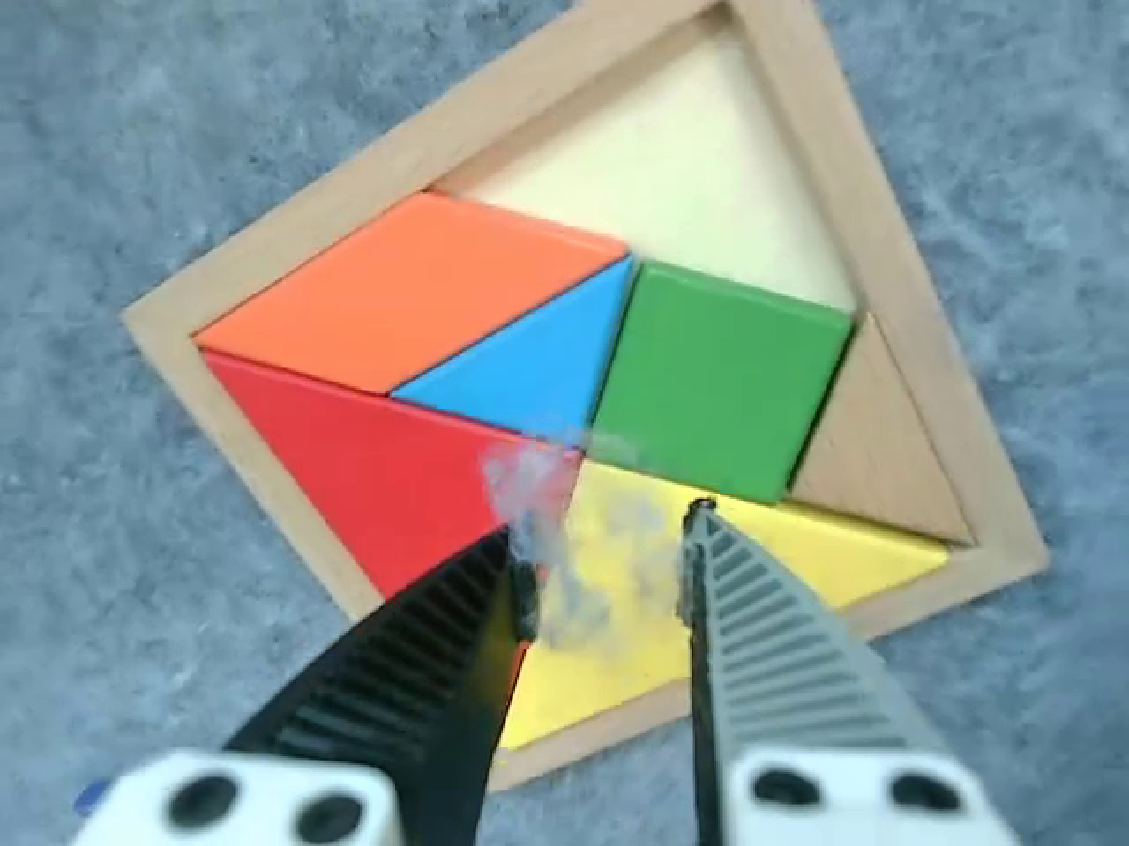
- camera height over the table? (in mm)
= 135
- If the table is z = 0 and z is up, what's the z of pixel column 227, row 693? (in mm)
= 0
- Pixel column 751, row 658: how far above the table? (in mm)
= 57
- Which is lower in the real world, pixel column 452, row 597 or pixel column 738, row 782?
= pixel column 452, row 597
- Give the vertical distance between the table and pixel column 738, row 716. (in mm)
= 66
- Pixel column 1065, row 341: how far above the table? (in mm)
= 0
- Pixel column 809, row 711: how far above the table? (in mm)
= 66
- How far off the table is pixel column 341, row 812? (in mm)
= 81
